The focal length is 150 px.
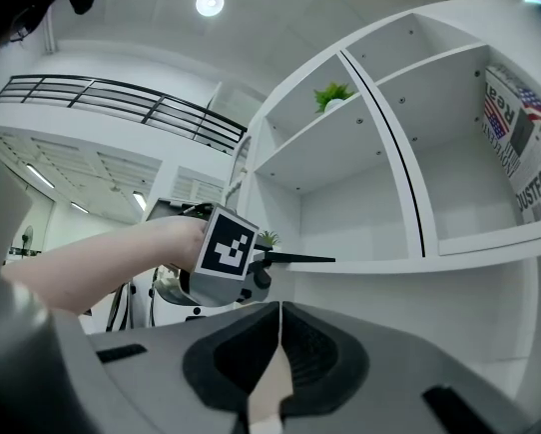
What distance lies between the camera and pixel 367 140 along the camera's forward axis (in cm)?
32.2

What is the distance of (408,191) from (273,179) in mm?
455

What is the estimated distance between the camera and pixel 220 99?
3.048 metres

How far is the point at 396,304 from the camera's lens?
275 mm

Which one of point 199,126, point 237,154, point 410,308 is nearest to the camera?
point 410,308

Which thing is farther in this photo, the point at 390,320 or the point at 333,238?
the point at 333,238

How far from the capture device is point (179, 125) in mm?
2192

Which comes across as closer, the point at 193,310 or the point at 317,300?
the point at 317,300

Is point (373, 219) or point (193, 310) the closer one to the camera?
point (373, 219)

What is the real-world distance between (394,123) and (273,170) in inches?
15.02

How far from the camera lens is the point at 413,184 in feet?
0.432

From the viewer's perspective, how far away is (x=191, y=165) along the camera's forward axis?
1870 millimetres

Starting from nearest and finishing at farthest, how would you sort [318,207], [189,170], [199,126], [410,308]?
[410,308]
[318,207]
[189,170]
[199,126]

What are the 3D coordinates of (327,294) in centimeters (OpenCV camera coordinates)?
(19.3, 26.1, 45.1)

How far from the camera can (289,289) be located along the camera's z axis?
0.492 m

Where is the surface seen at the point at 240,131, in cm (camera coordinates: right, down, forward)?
(-60.4, -166.7, 275.6)

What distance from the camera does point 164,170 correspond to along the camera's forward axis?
1.663m

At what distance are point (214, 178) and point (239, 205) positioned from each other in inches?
68.51

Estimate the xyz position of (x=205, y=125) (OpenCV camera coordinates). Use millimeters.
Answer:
(-1197, -1669, 2461)

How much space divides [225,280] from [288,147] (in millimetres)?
385

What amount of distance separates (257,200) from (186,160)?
186.0 cm

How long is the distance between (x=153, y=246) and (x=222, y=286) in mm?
75

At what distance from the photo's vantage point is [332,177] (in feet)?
1.610
